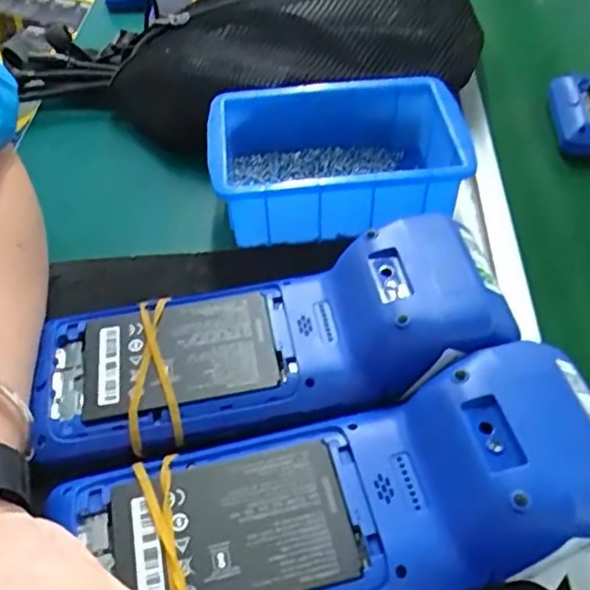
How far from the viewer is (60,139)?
19.18 inches

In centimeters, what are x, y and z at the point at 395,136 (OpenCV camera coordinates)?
(6.5, -10.2, 42.0)

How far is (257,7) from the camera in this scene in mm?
441

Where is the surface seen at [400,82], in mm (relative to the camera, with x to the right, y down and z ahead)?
(65, -131, 401)

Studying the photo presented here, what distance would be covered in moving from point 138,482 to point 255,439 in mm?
52

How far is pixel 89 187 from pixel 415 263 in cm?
27.6

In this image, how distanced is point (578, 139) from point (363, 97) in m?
0.156

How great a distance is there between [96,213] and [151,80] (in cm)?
10.1

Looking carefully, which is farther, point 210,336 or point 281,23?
point 281,23

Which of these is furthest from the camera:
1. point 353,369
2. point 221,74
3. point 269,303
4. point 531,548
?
point 221,74

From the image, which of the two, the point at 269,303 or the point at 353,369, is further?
the point at 269,303

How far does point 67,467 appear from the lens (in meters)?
0.284

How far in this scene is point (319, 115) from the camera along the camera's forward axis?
1.369ft

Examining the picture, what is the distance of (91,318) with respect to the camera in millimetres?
327

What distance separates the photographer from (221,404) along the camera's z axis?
292 mm

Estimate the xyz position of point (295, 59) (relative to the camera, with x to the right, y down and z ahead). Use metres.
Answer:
(0.001, -0.155, 0.428)

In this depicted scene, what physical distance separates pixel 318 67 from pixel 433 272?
185 mm

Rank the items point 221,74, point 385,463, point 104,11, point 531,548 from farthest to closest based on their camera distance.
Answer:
point 104,11, point 221,74, point 385,463, point 531,548

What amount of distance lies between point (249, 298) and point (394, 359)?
8.4 cm

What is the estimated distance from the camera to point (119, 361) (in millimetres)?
308

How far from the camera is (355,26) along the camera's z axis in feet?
1.421

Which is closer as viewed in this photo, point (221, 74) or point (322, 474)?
point (322, 474)

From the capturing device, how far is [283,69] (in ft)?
1.366
